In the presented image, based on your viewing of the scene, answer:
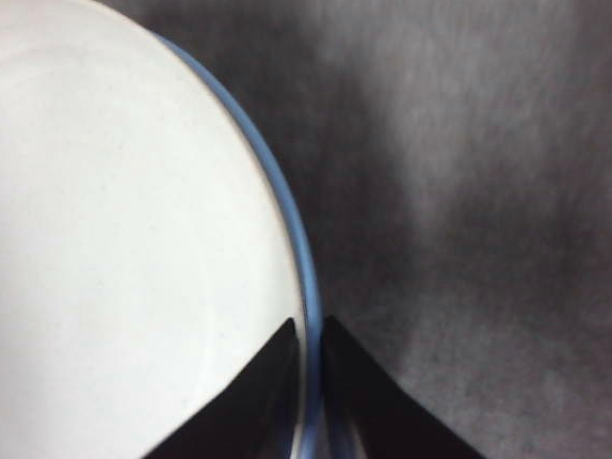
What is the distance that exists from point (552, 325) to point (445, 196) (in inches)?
1.88

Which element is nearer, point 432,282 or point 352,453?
point 352,453

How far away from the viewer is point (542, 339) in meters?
0.14

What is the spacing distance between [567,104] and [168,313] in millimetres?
141

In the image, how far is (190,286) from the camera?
15.8cm

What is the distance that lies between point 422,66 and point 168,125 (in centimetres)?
8.5

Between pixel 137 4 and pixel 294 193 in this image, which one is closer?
pixel 294 193

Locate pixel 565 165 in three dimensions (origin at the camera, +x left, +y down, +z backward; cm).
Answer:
(-7.6, -1.9, -14.0)

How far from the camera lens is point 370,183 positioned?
16.1 centimetres

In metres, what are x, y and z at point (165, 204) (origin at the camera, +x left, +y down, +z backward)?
(0.047, -0.008, -0.160)

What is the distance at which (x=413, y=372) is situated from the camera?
0.15m

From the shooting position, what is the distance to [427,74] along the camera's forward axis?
0.517 feet

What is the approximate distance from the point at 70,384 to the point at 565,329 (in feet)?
0.55

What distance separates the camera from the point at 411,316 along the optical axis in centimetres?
15.1

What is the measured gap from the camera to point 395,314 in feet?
0.50

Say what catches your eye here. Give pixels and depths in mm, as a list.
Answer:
- blue plate (299, 253): 122 mm
- white plate (99, 241): 171 mm

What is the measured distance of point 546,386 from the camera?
0.14 meters

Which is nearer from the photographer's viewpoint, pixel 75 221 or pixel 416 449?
pixel 416 449
